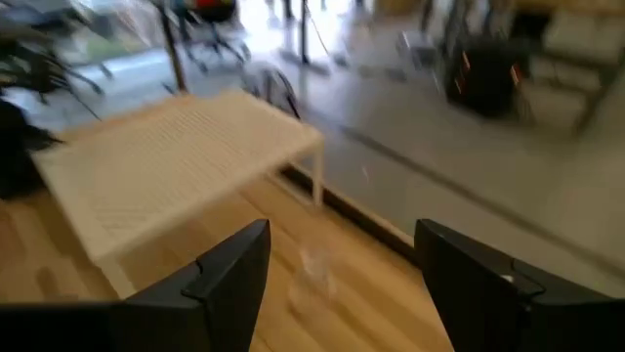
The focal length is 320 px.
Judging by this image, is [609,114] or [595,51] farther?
[609,114]

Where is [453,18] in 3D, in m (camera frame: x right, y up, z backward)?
(1.320, 1.554, -3.087)

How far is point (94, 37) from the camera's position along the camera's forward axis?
2.971 metres

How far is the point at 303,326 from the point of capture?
1.332 ft

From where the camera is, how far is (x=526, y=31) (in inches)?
101.81

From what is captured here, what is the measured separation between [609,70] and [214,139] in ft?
9.903

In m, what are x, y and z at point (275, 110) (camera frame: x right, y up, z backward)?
(-0.072, 0.110, -0.526)

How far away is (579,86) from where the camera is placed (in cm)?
278.5

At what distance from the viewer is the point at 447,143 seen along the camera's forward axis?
2.347 metres

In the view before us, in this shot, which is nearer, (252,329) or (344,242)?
(252,329)

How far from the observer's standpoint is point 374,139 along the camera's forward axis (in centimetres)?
236.7

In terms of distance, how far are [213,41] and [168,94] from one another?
1.008 m

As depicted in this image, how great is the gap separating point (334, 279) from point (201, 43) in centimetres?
361.1

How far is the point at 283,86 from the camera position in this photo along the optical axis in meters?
2.031

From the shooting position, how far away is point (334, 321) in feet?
1.354

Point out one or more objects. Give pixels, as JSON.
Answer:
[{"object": "clear holder", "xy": [314, 274]}]

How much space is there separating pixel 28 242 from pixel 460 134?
253.1 cm

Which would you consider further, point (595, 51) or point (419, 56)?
point (419, 56)
